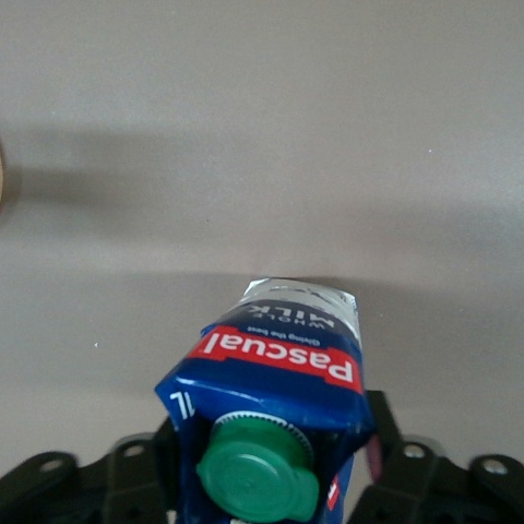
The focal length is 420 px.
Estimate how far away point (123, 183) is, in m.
0.29
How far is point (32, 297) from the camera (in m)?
0.30
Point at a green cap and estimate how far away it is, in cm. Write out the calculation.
Position in the image: (254, 474)
Opposite edges: (207, 448), (317, 497)
Apparent size = √((317 − 207)² + (497 − 448)²) = 120 px
Physical size ≈ 3.4 cm
Distance = focal length × physical size / apparent size = 420 × 3.4 / 120 = 11.9 cm
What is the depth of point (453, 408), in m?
0.32
